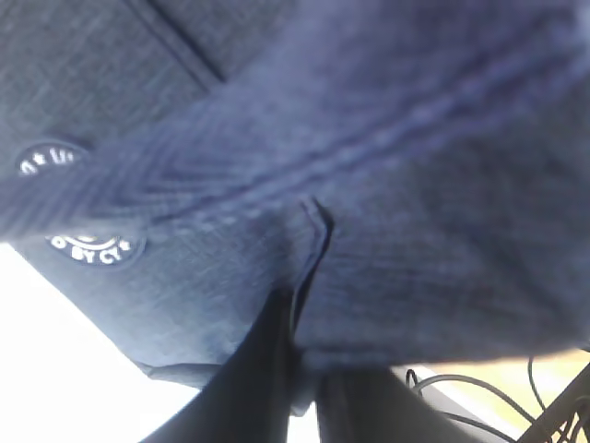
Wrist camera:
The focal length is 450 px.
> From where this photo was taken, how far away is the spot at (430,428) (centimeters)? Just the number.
6.5
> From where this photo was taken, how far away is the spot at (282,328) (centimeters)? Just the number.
9.8
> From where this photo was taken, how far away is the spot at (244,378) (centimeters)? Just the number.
7.9
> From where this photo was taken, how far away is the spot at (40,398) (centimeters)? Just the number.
17.2
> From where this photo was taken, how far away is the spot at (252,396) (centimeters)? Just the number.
7.4
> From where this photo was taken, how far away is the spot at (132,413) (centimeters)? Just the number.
18.9
